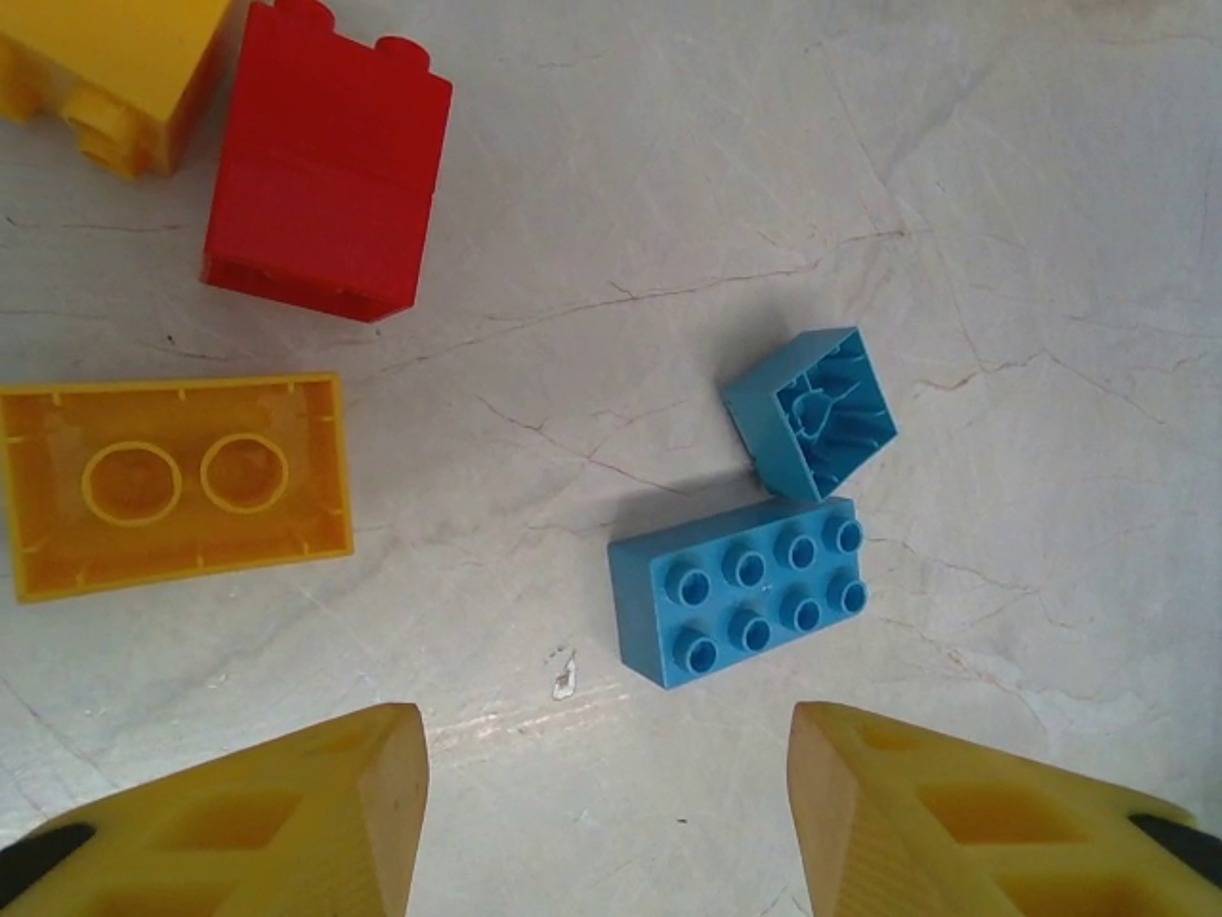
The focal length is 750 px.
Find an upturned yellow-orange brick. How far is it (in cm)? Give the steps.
Location: (172, 482)
Endpoints: (167, 383), (182, 577)
Span in the image = √((182 - 167)² + (577 - 383)²) = 195 px
Actual span ≈ 3.0 cm
Depth = focal length · actual span / span in the image = 750 · 3.0 / 195 = 11.5 cm
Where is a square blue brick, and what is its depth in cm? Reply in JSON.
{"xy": [825, 411], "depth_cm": 19.3}
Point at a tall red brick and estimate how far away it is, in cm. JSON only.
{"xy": [329, 163], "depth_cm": 11.4}
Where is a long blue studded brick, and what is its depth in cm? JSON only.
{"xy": [741, 589], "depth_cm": 17.8}
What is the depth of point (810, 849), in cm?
8.5
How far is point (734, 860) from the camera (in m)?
0.209
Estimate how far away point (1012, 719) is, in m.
0.269
